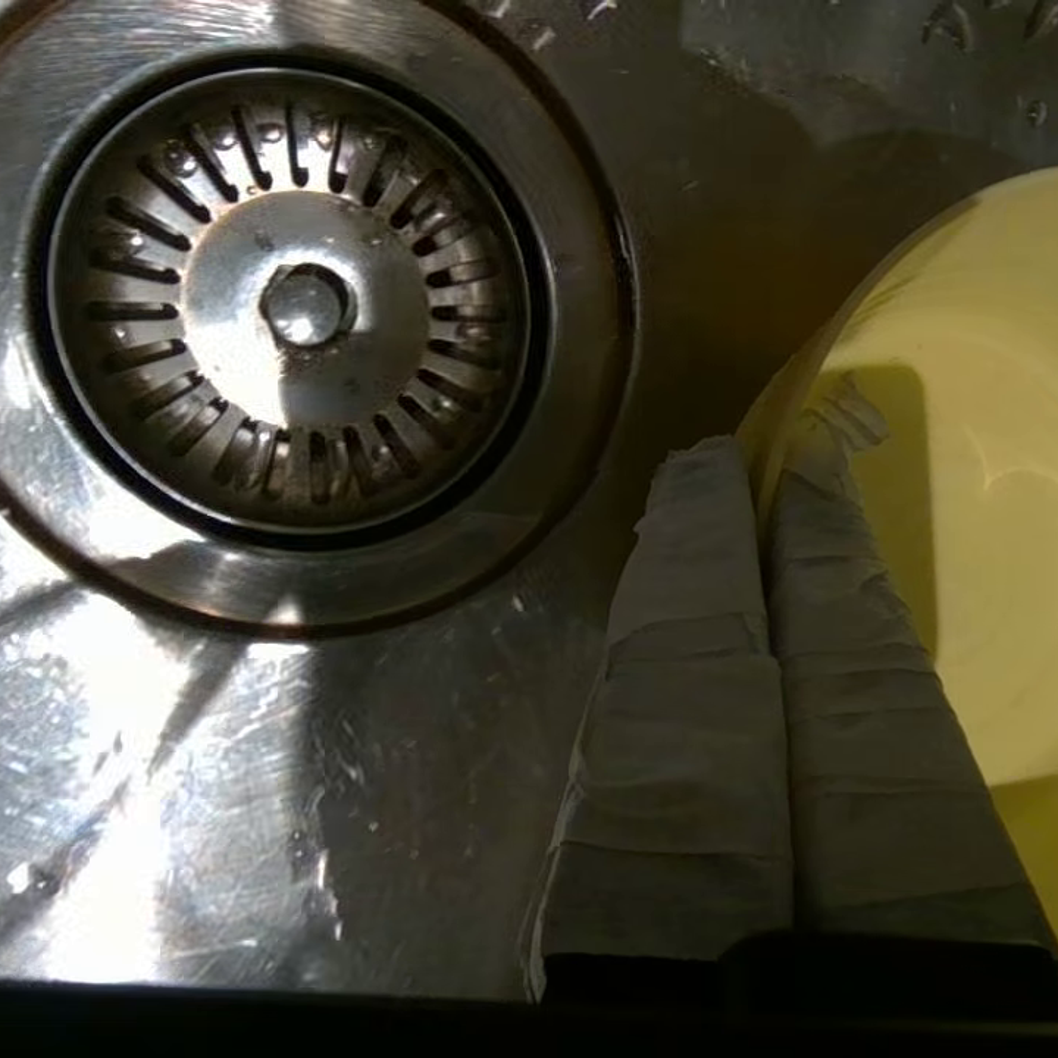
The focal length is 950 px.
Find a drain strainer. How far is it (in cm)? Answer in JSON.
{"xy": [291, 281], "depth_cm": 18.1}
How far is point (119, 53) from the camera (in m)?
0.162
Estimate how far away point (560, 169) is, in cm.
18.7
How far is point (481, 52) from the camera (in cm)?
17.9
